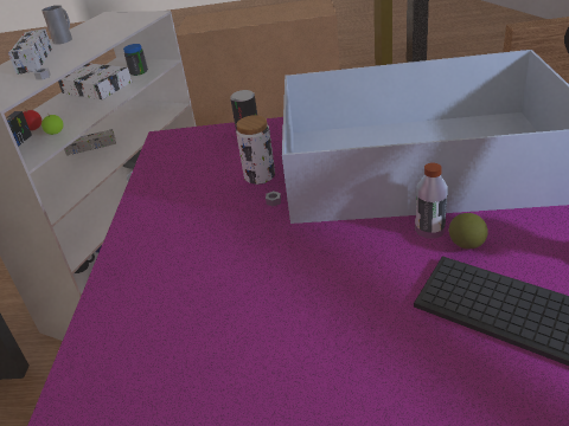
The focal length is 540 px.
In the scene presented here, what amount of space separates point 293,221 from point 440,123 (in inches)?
21.00

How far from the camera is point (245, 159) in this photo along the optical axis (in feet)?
4.050

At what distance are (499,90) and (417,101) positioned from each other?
0.659 ft

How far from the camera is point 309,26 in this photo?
2809mm

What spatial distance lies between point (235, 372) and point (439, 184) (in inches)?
19.31

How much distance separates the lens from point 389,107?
140.6 cm

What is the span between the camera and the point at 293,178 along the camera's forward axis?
1074 millimetres

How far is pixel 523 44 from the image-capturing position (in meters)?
2.442

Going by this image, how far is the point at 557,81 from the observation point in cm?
118.5

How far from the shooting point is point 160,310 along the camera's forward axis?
97.9 centimetres

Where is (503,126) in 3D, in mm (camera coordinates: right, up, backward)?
(545, 220, -1365)

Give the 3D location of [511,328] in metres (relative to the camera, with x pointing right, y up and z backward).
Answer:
(0.344, -0.173, -0.857)

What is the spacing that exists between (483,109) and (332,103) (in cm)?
38.7

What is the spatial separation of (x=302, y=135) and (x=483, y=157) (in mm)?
526

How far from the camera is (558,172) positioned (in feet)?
3.464

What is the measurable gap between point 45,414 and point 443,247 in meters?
0.741

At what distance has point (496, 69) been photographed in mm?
1341

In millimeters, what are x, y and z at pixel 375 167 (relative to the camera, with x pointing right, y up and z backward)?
(176, 91, -1056)
